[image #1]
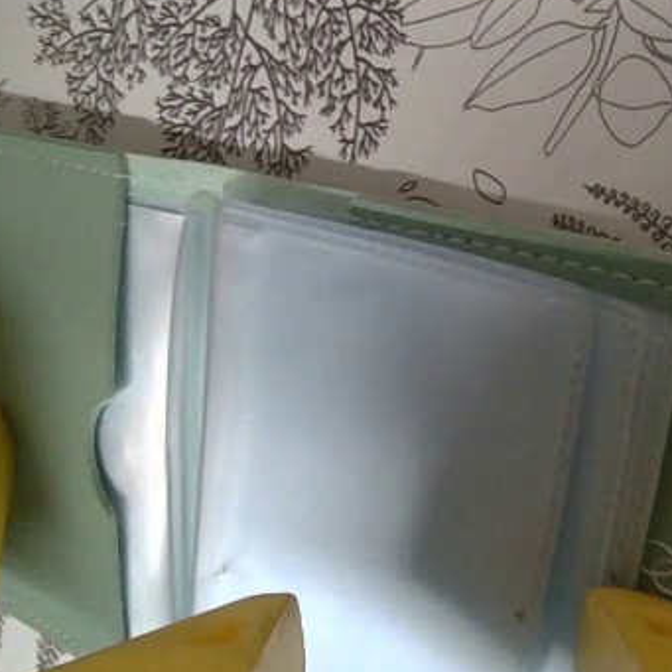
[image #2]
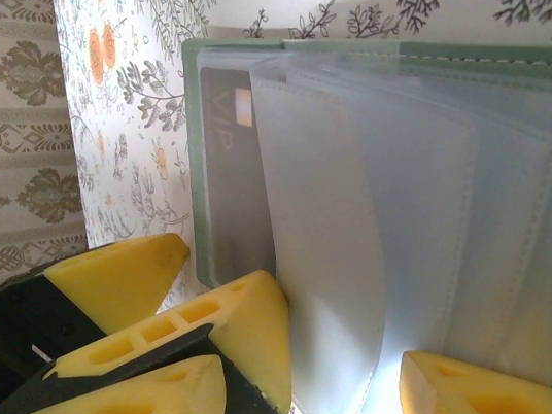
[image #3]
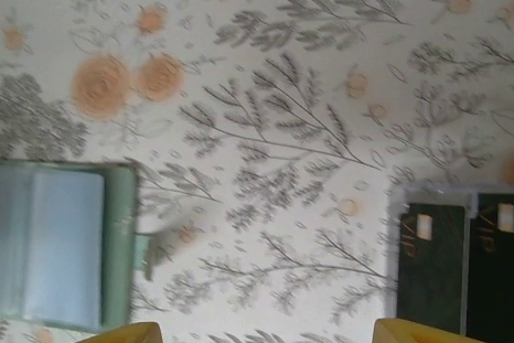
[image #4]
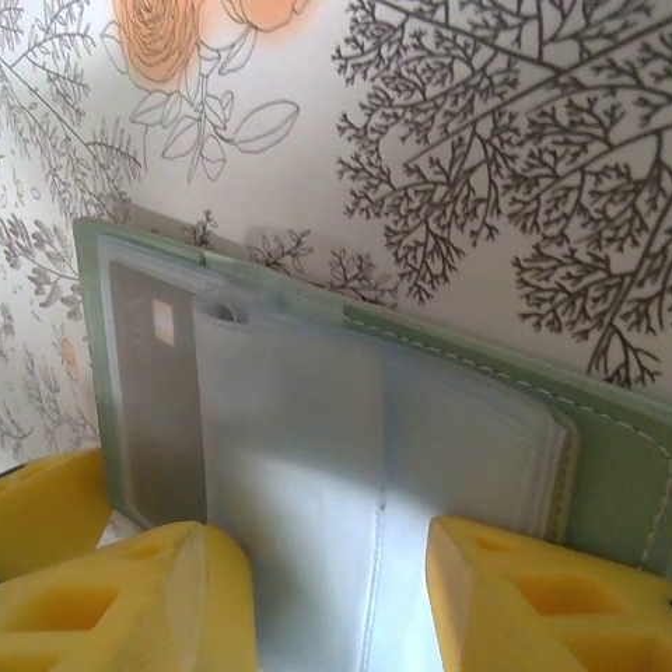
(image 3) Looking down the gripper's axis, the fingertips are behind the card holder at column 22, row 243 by 169 millimetres.
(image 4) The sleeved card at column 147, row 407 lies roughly 82 millimetres from the fingertips.
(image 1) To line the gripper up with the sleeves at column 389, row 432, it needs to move 7 millimetres to the left.
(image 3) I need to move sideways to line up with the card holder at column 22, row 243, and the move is 158 millimetres to the left.
